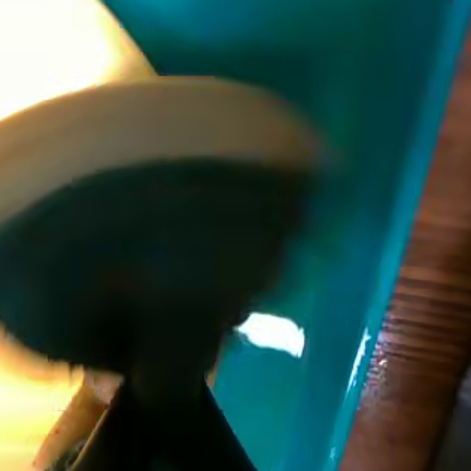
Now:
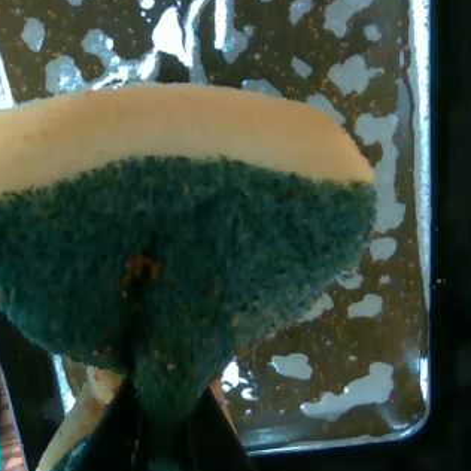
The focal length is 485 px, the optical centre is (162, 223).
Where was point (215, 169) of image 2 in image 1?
moved
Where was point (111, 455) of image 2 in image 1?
on the gripper
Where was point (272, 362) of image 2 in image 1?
out of view
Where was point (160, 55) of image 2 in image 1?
out of view
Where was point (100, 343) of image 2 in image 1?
moved
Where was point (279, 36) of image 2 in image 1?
out of view
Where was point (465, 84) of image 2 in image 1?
out of view
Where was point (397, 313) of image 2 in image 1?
out of view
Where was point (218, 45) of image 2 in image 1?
out of view
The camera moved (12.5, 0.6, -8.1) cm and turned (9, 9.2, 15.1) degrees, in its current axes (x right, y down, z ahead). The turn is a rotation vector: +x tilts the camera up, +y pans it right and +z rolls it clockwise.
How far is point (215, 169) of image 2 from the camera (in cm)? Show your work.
Same point in image 1: it moved, so can't triangulate
Estimated depth ≈ 6.5 cm
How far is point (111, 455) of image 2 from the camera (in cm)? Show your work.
Same point in image 1: it moves with the camera, so can't triangulate
Estimated depth ≈ 6.3 cm
